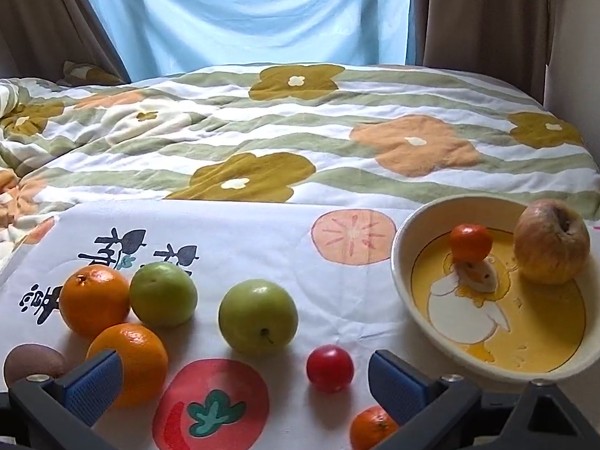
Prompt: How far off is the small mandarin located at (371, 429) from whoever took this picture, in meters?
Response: Roughly 0.208 m from the viewpoint.

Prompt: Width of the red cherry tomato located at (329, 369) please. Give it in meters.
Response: My estimate is 0.030 m.

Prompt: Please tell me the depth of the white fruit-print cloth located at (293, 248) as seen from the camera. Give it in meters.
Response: The white fruit-print cloth located at (293, 248) sits about 0.367 m away.

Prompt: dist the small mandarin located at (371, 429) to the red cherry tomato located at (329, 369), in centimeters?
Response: They're about 5.1 cm apart.

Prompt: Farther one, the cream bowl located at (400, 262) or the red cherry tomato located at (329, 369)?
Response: the cream bowl

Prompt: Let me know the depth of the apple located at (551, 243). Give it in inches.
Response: Somewhere near 9.7 in.

